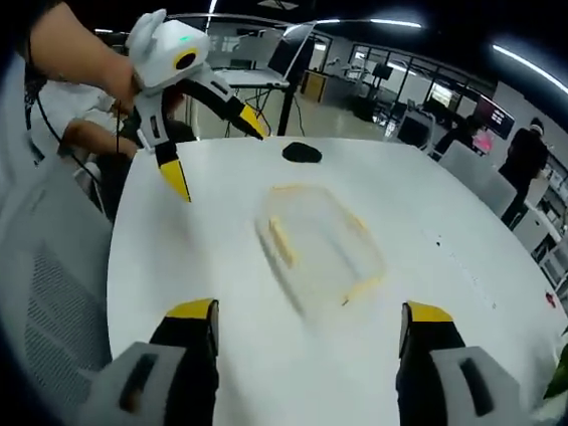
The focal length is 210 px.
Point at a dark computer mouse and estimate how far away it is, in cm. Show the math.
Pixel: (297, 152)
Opposite edges: (282, 152), (320, 152)
Size in the image = 320 - 282 = 38 px
Physical size ≈ 9.9 cm
Distance from the camera = focal length * physical size / size in the image = 210 * 9.9 / 38 = 54.7 cm
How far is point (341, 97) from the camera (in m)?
4.660
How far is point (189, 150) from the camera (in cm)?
45.8
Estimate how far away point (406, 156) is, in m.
0.817
